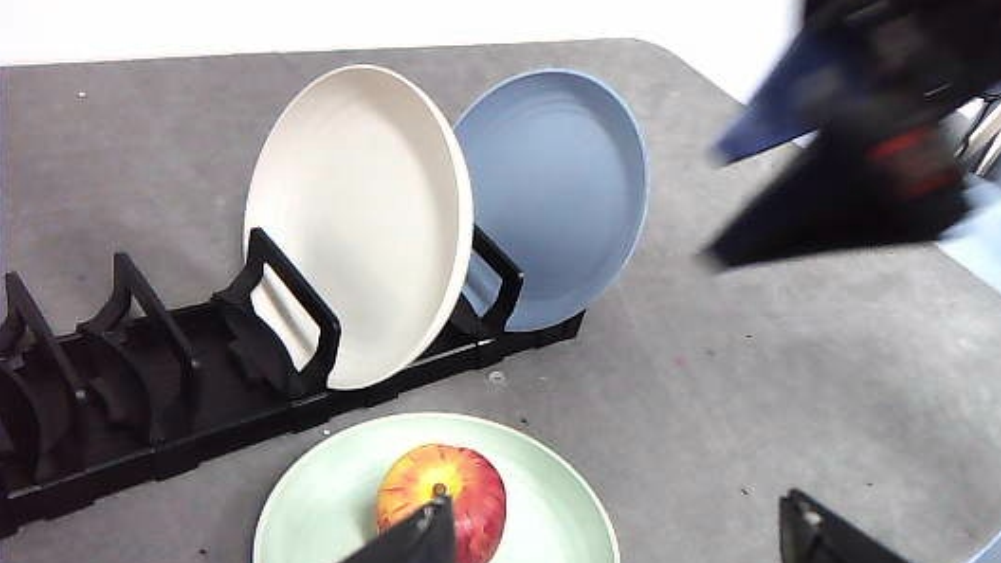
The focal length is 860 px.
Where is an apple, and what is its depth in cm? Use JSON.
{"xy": [429, 471], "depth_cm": 46.7}
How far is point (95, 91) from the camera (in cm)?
73.9
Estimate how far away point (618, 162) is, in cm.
60.9
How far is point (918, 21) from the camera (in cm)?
28.6
